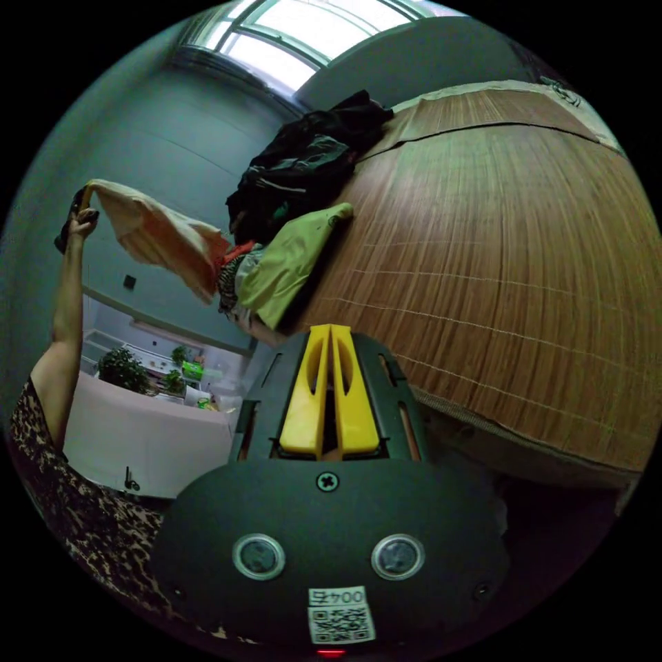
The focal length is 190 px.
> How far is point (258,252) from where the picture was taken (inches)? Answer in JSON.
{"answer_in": 28.2}
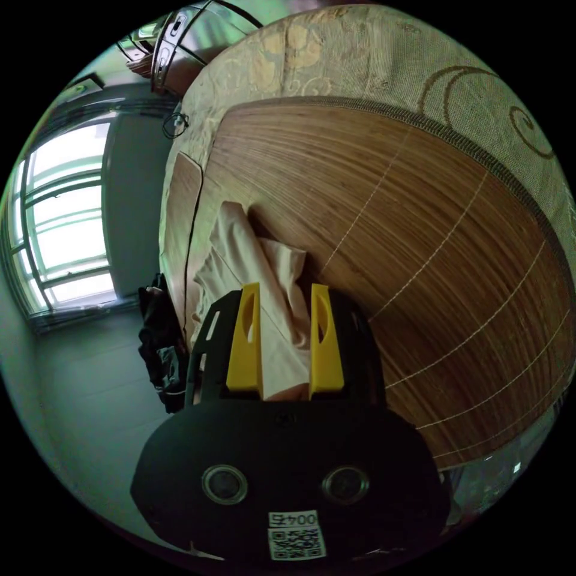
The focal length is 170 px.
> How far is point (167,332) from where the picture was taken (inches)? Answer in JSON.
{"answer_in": 31.7}
